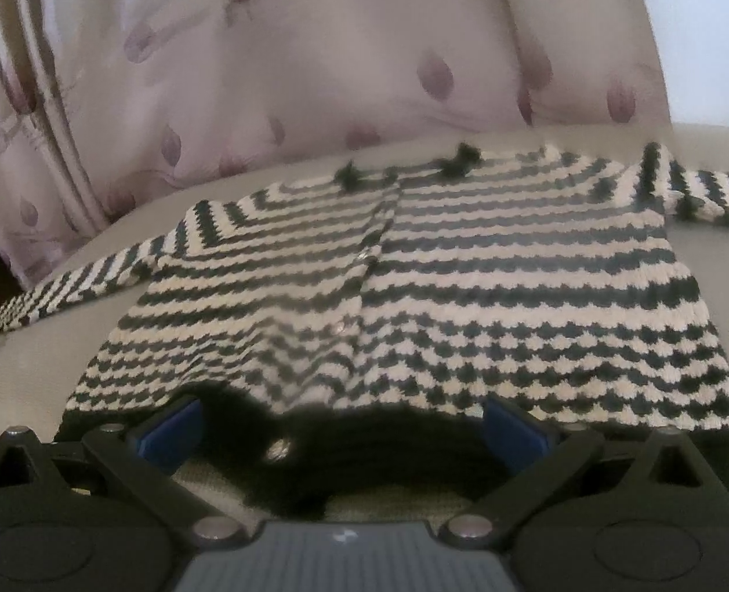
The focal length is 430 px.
point x=439, y=215 or point x=339, y=98 in front: point x=439, y=215
d(point x=226, y=355, point x=169, y=3) (mm): 671
depth diff point x=230, y=247 - point x=226, y=355 (mm): 153
camera-to-point x=374, y=121 distance (mm): 653
distance between point x=374, y=121 and point x=151, y=131 (mm): 433
point x=151, y=131 distance from lens (mm): 718
